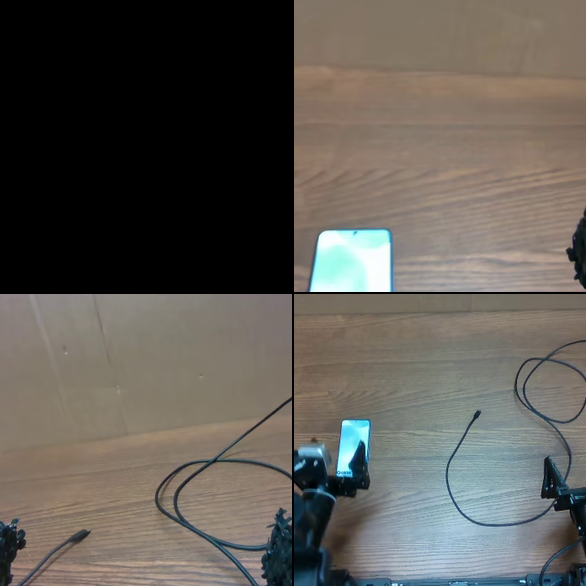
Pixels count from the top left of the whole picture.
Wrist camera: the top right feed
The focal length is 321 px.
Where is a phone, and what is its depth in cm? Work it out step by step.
Pixel: (352, 259)
Endpoints: (314, 260), (391, 260)
Size in the image = 391 - 314 = 77 px
Actual size: about 7.5 cm
Distance from the camera = focal length * actual size / size in the image = 321 * 7.5 / 77 = 31.3 cm
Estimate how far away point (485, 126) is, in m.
0.51
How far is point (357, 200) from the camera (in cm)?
37.5
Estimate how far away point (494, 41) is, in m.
0.61
